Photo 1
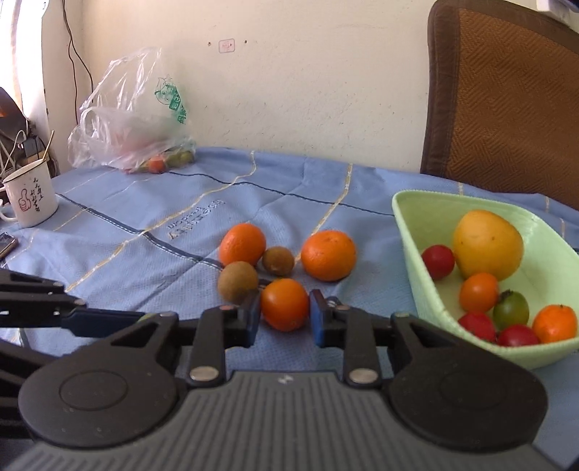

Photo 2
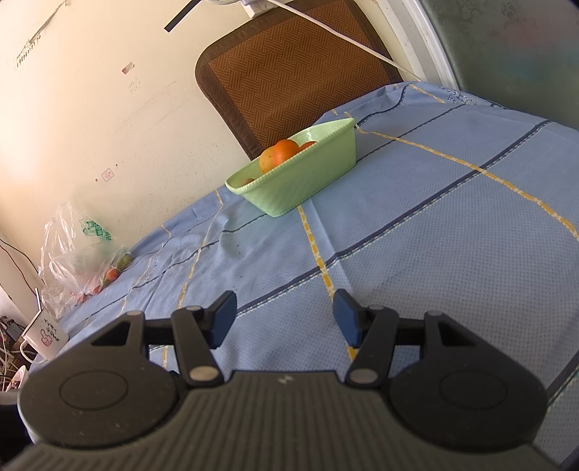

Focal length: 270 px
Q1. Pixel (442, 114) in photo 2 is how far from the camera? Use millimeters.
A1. 315

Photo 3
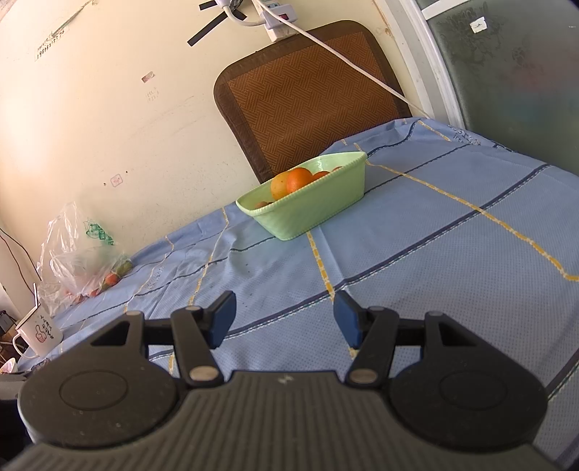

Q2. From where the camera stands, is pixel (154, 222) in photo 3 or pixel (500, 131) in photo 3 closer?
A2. pixel (500, 131) in photo 3

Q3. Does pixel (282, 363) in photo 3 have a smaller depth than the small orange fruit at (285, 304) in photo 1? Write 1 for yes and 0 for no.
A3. 0

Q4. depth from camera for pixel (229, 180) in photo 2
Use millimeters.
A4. 412

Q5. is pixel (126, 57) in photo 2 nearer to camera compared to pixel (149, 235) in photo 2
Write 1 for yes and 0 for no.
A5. 1

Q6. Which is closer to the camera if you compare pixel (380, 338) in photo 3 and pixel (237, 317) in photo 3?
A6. pixel (380, 338) in photo 3

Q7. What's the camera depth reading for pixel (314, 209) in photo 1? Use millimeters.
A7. 306

